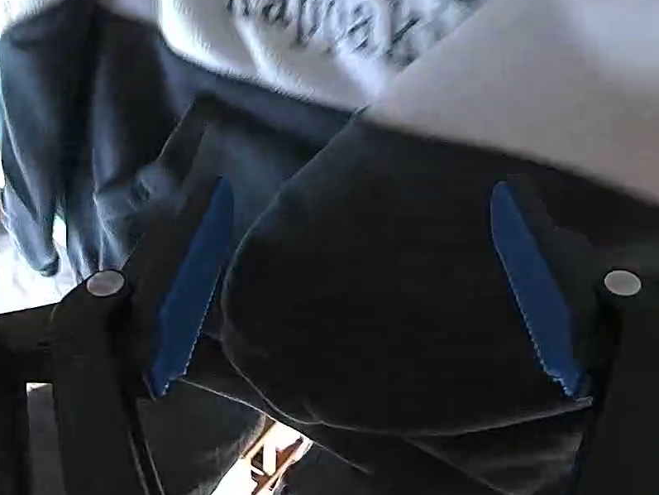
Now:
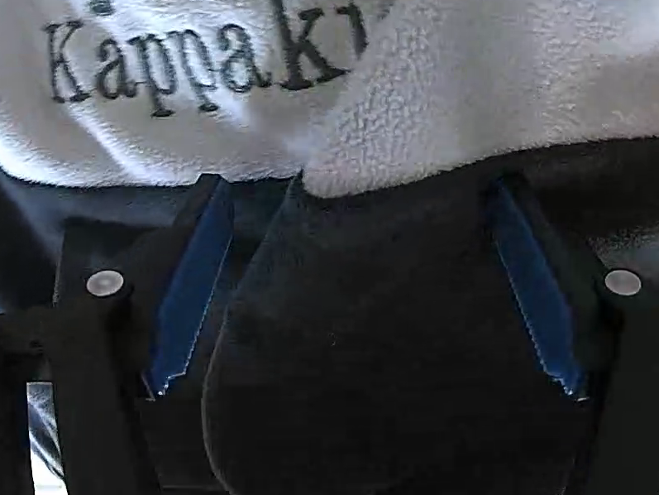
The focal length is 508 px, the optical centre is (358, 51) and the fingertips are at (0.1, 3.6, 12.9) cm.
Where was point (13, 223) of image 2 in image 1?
[156, 81]
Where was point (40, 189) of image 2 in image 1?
[189, 65]
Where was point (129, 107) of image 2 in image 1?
[279, 32]
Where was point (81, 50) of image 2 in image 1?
out of view
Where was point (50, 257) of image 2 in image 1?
[176, 115]
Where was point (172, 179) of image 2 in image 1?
[291, 89]
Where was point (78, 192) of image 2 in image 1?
[218, 76]
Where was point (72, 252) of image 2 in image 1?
[194, 118]
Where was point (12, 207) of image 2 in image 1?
[160, 70]
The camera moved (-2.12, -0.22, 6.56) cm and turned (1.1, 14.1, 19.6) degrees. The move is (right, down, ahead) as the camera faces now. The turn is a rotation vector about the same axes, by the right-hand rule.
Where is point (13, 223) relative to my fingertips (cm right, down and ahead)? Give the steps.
Match in image 1: (156, 81)
Lens distortion: too large to triangulate
Depth ≈ 15.3 cm
Right of the camera ≈ -13.2 cm
Down from the camera ≈ 6.6 cm
Offset = (right, down, depth) - fingertips = (-13.2, 6.6, 15.3) - (0.1, 3.6, 12.9) = (-13.3, 3.0, 2.4) cm
Is that point where the fingertips would close? no
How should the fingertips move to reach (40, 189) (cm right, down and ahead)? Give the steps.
Match in image 1: (189, 65)
Lens distortion: too large to triangulate
Depth ≈ 14.9 cm
Right of the camera ≈ -11.3 cm
Down from the camera ≈ 4.9 cm
Offset = (right, down, depth) - fingertips = (-11.3, 4.9, 14.9) - (0.1, 3.6, 12.9) = (-11.4, 1.3, 2.0) cm
Is that point where the fingertips would close? no
